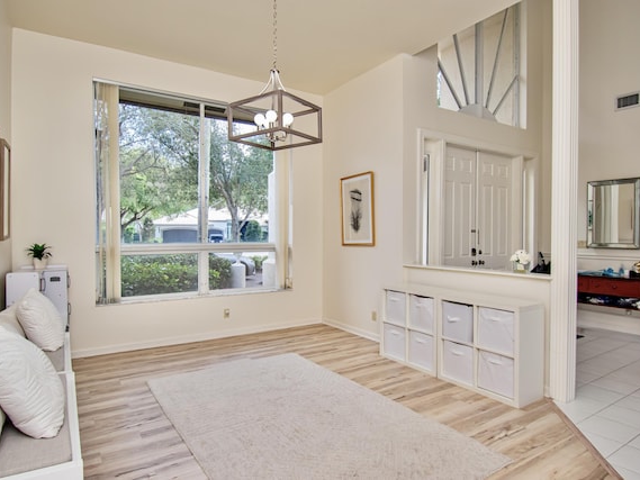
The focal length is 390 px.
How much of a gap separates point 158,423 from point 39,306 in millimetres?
1205

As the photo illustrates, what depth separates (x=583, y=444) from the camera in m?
2.45

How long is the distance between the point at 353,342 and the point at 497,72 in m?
4.43

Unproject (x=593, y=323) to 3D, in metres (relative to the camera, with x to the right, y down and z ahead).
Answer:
(3.85, 1.17, 5.61)

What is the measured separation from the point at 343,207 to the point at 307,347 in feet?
6.40

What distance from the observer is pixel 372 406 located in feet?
9.63

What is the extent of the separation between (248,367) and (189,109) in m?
3.19

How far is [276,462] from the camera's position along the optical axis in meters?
2.21

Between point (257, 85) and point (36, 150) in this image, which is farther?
point (257, 85)

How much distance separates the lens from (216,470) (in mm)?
2128

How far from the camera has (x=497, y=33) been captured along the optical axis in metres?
5.80

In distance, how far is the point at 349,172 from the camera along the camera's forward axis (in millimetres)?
5278

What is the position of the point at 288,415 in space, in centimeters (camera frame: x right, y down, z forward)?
(-23, 125, 279)

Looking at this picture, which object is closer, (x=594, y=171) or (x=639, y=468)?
(x=639, y=468)

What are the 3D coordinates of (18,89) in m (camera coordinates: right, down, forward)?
(-2.99, -1.50, 3.84)

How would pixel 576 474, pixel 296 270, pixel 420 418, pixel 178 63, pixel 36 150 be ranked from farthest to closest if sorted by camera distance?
pixel 296 270, pixel 178 63, pixel 36 150, pixel 420 418, pixel 576 474

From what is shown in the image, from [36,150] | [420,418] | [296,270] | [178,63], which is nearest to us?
[420,418]

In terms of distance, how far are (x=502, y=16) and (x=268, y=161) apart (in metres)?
4.05

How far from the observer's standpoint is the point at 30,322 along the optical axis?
2668 mm

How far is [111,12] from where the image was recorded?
11.8ft

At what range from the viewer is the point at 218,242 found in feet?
16.6

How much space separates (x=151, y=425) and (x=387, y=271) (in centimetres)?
298

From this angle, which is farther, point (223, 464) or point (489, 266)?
point (489, 266)
